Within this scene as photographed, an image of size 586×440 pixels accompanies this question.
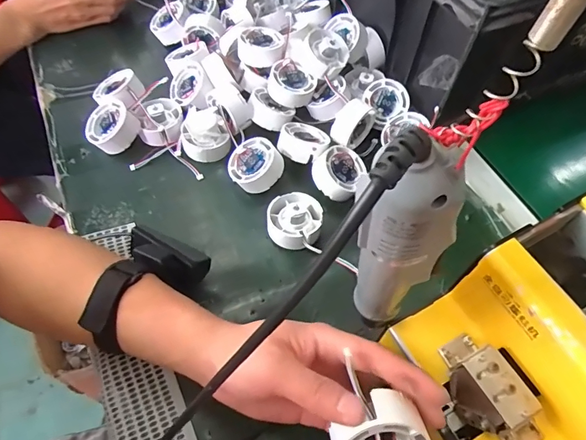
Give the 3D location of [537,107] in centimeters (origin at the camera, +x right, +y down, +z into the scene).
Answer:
(35.2, -16.2, 60.1)

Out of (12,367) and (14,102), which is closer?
(14,102)

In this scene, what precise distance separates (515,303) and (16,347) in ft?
4.049

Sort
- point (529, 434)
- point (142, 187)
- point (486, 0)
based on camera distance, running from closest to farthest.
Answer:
point (529, 434)
point (486, 0)
point (142, 187)

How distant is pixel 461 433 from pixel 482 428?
0.019 metres

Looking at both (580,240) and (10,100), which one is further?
(10,100)

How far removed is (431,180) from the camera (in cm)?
15.0

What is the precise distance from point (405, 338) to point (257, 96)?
315mm

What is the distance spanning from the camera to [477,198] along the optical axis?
0.461m

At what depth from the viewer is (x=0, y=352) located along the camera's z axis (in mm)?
1084

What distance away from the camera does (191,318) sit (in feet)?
0.955

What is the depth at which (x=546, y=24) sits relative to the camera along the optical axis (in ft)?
0.350

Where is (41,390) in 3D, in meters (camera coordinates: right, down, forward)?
(-0.621, 0.423, 1.031)

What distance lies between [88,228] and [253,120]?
209mm

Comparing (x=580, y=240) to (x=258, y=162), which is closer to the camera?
(x=580, y=240)

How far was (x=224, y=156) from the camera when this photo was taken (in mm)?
469

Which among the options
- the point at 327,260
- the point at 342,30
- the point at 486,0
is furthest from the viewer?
the point at 342,30

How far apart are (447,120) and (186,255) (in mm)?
352

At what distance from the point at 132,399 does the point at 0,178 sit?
2.300ft

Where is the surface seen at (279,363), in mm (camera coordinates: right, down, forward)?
(-7, 82, 240)

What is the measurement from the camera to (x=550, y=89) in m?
0.571

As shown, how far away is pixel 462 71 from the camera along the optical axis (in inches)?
17.05

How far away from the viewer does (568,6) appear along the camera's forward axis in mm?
102
